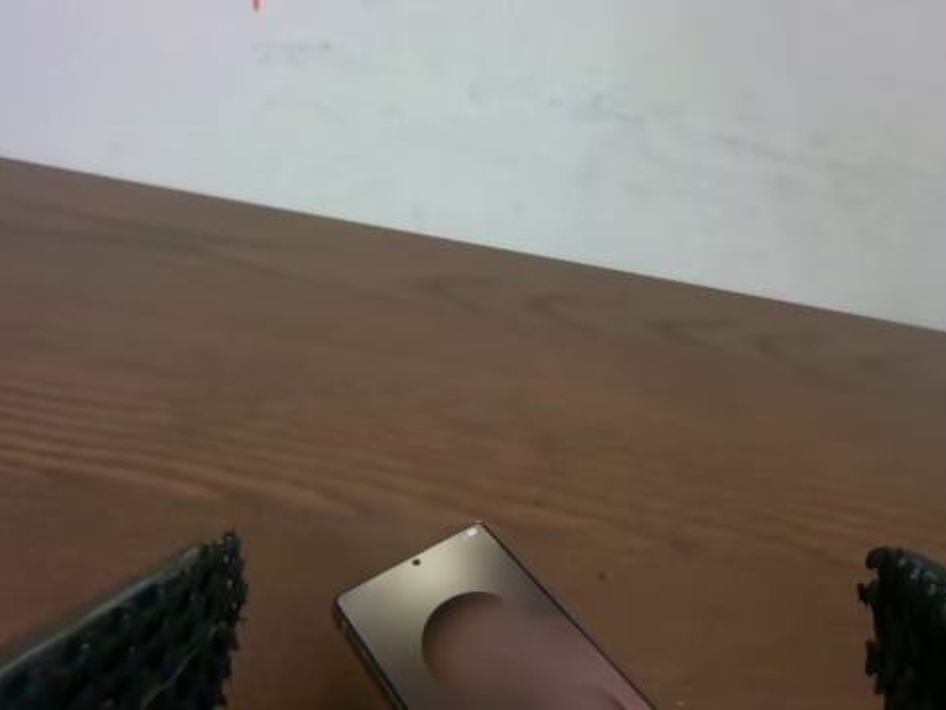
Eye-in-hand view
Robot: what's my move to the phone at [468, 639] in my own frame, on all axes (mm)? Format: JSON Positive means left and up and forward.
Answer:
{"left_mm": 41, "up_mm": -142, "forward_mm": 108}
